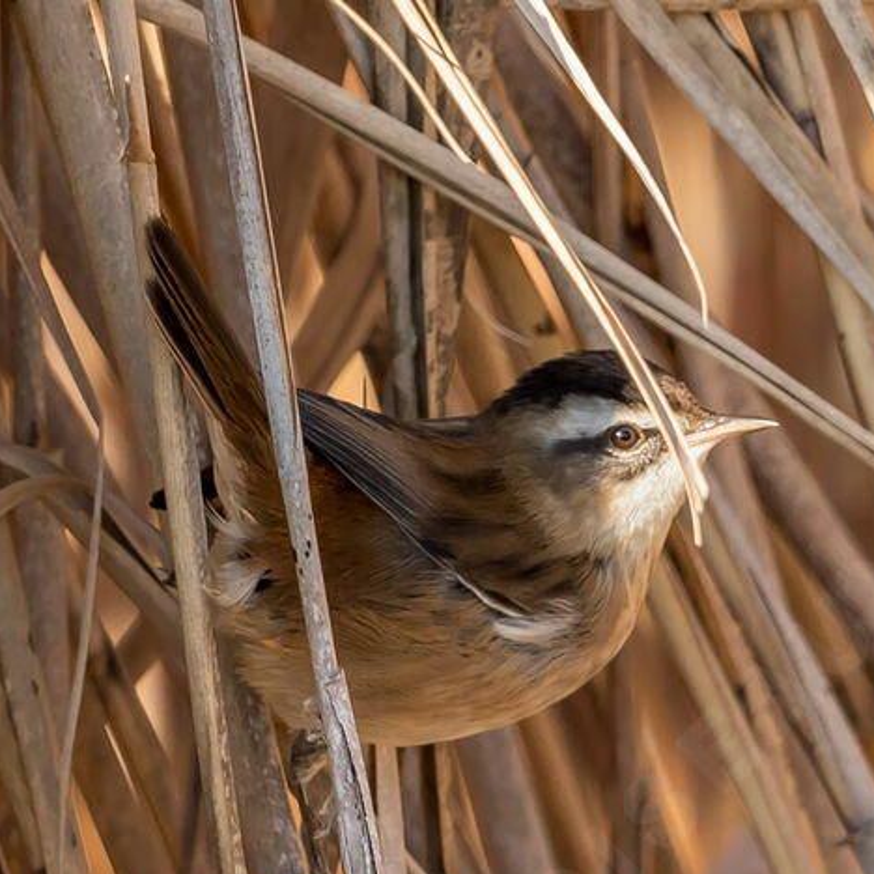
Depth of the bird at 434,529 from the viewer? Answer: 30.0 cm
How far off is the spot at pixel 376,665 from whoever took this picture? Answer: 29.2 cm
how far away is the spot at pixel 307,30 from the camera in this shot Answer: 30.7 cm
